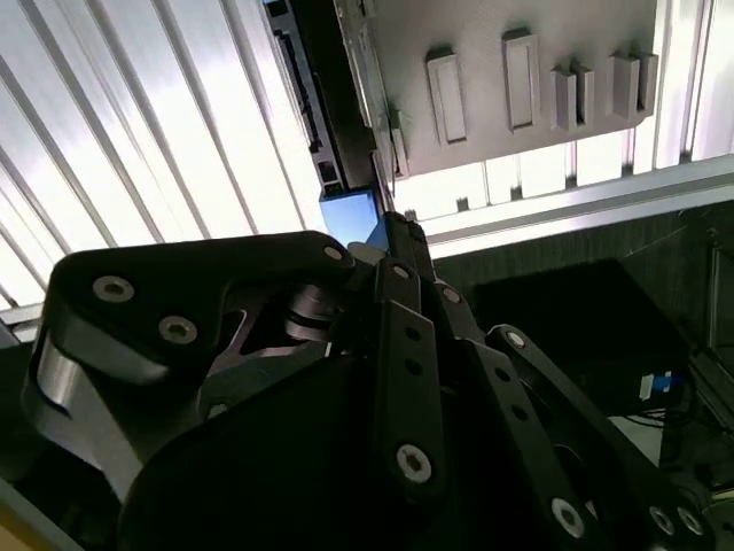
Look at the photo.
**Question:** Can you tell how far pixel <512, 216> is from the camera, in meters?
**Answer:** 0.346 meters.

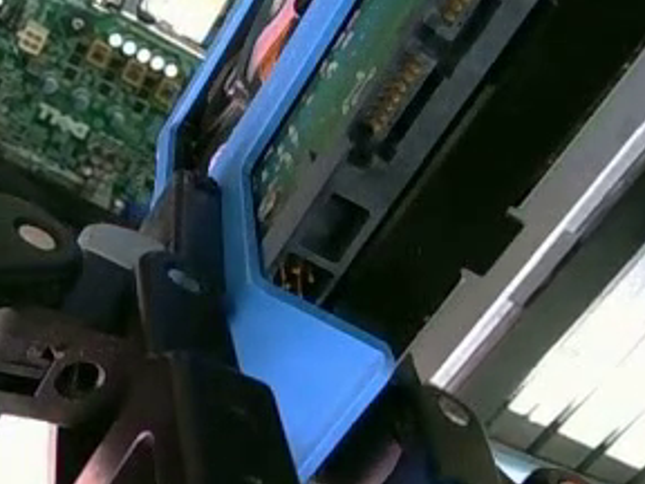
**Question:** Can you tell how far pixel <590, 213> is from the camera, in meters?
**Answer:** 0.317 meters.

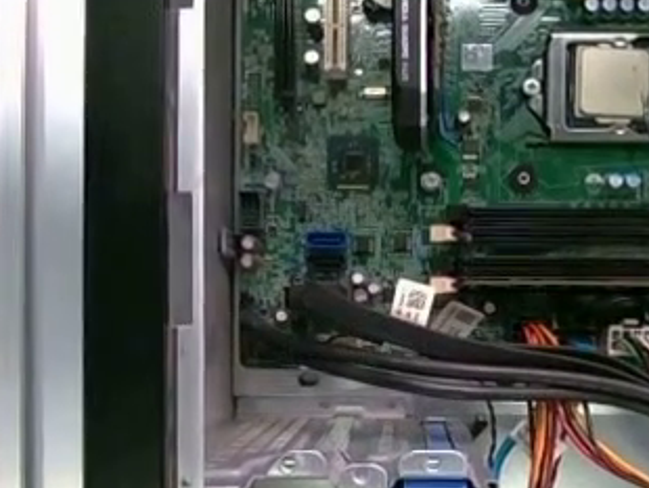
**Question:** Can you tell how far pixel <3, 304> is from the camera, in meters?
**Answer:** 0.380 meters.

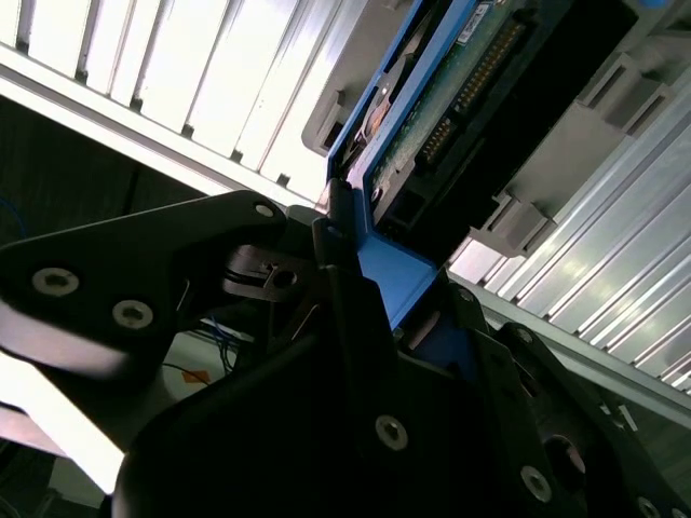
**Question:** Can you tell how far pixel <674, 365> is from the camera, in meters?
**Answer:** 0.435 meters.

